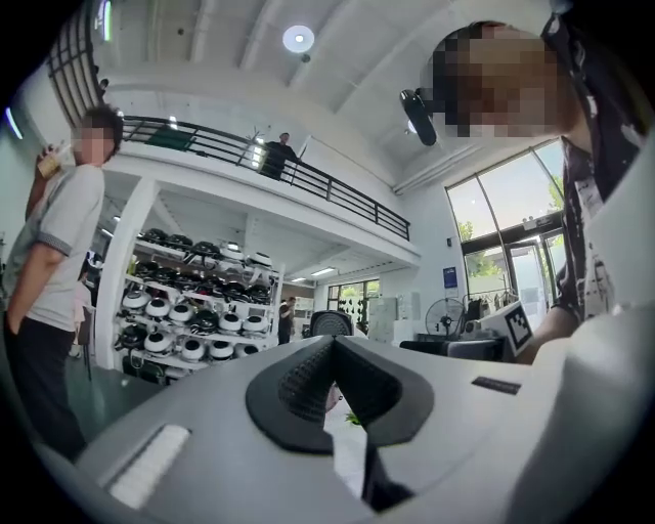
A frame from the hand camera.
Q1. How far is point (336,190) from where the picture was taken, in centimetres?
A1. Maybe 302.5 cm.

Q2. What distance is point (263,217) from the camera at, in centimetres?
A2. Roughly 214.5 cm from the viewpoint.

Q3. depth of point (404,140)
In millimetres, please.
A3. Close to 3525 mm.

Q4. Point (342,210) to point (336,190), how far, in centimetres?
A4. They're about 74.1 cm apart.

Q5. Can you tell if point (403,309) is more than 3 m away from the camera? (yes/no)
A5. Yes.

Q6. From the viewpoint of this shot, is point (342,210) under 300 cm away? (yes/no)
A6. Yes.

